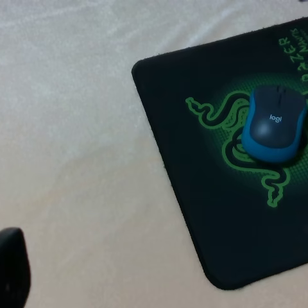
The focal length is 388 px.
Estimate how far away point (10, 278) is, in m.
0.09
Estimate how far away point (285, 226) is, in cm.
35.3
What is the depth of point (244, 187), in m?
0.37
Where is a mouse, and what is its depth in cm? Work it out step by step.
Pixel: (275, 123)
Opposite edges: (247, 118), (301, 129)
Span in the image = √((301 - 247)² + (129 - 118)²) = 55 px
True span ≈ 5.2 cm
Distance = focal length × true span / span in the image = 388 × 5.2 / 55 = 36.7 cm
